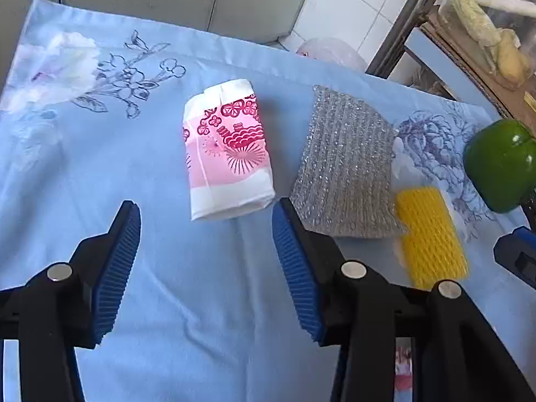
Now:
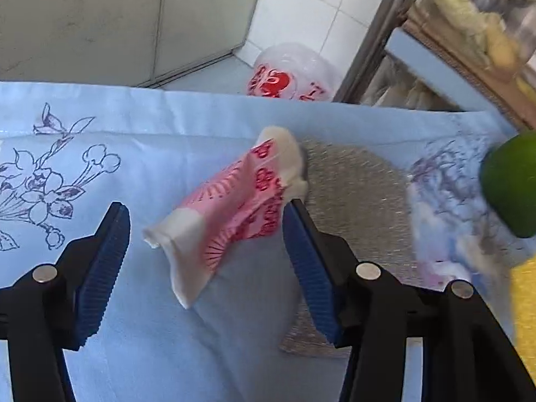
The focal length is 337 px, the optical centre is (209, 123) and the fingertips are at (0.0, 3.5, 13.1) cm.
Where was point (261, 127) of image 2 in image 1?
[286, 71]
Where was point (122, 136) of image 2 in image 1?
[188, 57]
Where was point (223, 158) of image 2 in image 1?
[256, 84]
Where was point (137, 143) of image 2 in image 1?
[198, 62]
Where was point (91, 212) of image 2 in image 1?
[162, 98]
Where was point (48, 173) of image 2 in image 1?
[134, 71]
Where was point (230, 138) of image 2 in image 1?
[263, 73]
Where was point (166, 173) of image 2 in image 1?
[215, 84]
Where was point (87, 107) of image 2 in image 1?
[165, 37]
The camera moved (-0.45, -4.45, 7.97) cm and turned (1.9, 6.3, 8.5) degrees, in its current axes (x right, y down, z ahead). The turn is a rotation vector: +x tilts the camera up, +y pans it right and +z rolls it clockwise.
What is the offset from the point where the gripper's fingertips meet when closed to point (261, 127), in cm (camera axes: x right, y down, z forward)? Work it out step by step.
In image 1: (286, 71)
Lens distortion: small
Without the rotation = (286, 71) rotated by (-1.9, -6.3, -8.5) degrees = (240, 75)
Disparity in y = 75 - 127 = -52 px
Pixels from centre = 75 - 123 = -48 px
Depth = (focal length · move down - pixels from centre · move ahead) / disparity = (337 · (-4.45) - (-48) · 7.97) / (-52) = (-1499.65 - (-382.56)) / (-52) = -1117.09 / (-52) = 21.5 cm
Right of the camera = (x - centre x) · depth / focal length = (261 - 209) · 21.5 / 337 = 3.3 cm
Down from the camera = (y - centre y) · depth / focal length = (127 - 123) · 21.5 / 337 = 0.3 cm
From the fingertips = (right, down, depth) - fingertips = (3.3, 0.3, 21.5) - (0.0, 3.5, 13.1) = (3.3, -3.2, 8.4) cm
Would closing now pinch that exact spot? no
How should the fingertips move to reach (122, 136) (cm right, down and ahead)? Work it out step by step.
In image 1: (188, 57)
Lens distortion: small
Without the rotation = (188, 57) rotated by (-1.9, -6.3, -8.5) degrees = (142, 74)
Disparity in y = 74 - 136 = -62 px
Pixels from centre = 74 - 123 = -49 px
Depth = (focal length · move down - pixels from centre · move ahead) / disparity = (337 · (-4.45) - (-49) · 7.97) / (-62) = (-1499.65 - (-390.53)) / (-62) = -1109.12 / (-62) = 17.9 cm
Right of the camera = (x - centre x) · depth / focal length = (122 - 209) · 17.9 / 337 = -4.6 cm
Down from the camera = (y - centre y) · depth / focal length = (136 - 123) · 17.9 / 337 = 0.7 cm
From the fingertips = (right, down, depth) - fingertips = (-4.6, 0.7, 17.9) - (0.0, 3.5, 13.1) = (-4.6, -2.8, 4.8) cm
Would closing now pinch that exact spot? no
